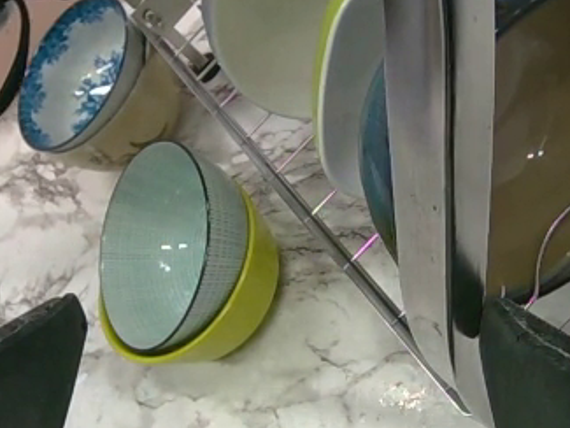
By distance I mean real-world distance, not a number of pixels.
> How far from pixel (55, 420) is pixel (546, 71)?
17.8 centimetres
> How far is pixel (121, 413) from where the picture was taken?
42.6 centimetres
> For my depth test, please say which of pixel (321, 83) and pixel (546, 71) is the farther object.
pixel (321, 83)
